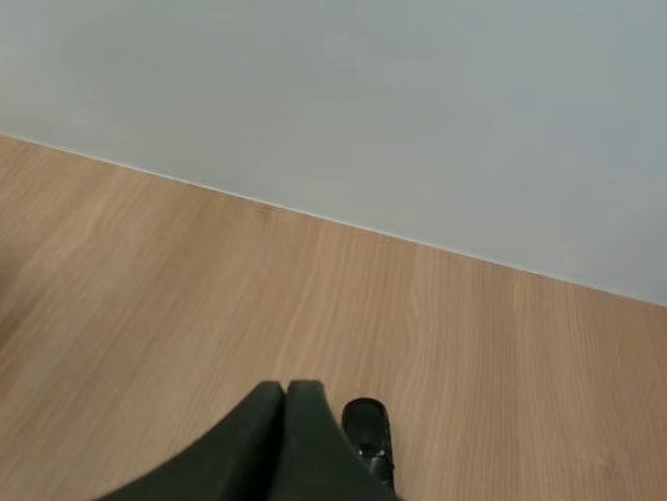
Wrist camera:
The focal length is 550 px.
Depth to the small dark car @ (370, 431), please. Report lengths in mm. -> 314 mm
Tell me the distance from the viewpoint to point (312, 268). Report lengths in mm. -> 430 mm
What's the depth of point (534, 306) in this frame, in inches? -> 17.2 in
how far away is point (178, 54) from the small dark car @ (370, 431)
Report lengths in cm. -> 29.3 cm
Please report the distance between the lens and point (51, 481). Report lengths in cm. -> 28.7 cm
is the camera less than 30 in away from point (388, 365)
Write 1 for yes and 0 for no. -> 1
